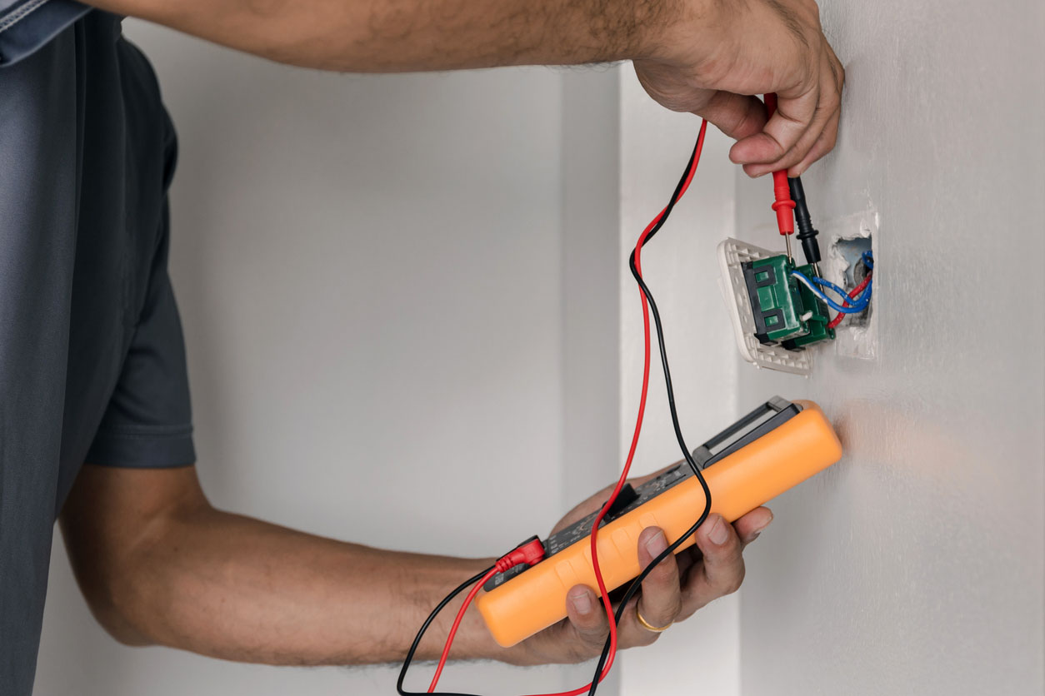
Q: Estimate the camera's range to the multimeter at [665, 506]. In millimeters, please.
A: 490
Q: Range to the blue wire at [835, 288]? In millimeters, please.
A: 463
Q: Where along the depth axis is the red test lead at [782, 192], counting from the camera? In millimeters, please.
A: 501
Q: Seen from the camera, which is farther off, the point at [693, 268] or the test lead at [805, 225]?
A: point at [693, 268]
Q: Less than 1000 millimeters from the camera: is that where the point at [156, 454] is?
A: Yes.
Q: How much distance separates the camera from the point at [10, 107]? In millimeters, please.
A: 484
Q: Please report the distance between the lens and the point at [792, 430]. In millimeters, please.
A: 461
